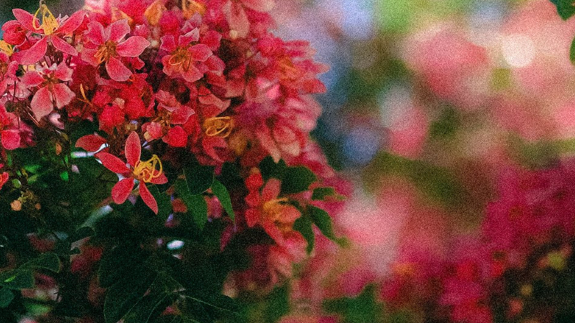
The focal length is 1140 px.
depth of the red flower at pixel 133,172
21.8 in
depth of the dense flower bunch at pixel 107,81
22.4 in
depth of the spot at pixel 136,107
22.3 in
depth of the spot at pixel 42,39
22.2 in
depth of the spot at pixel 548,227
32.2 in
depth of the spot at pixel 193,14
23.4 in
